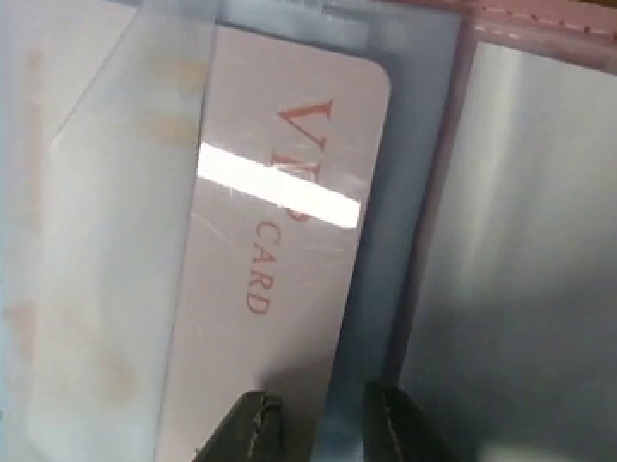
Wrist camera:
Operator: Distance between the spot at 227,54 and the spot at 143,33 please
In centimetres, please.
Robot: approximately 1.2 cm
Operator: Depth to the spot at 384,231, please. In centimetres, please.
Robot: approximately 8.5 cm
Operator: Checking: how far is the spot at 143,33 from my camera right now in centimetres?
Robot: approximately 8.5 cm
Operator: Distance from camera to the spot at 227,54: does it exceed 20 cm?
Robot: no
Operator: Is the spot at 158,26 at less than 3.5 cm from the camera?
Robot: no
Operator: Give the depth of the spot at 258,127 relative to the camera. In centimetres, please.
Robot: approximately 8.4 cm
Operator: How far does the spot at 497,146 lie from the point of view of this shot in centimetres?
Robot: approximately 7.9 cm
Operator: Estimate depth: the spot at 609,449. In centimetres, please.
Robot: approximately 8.4 cm
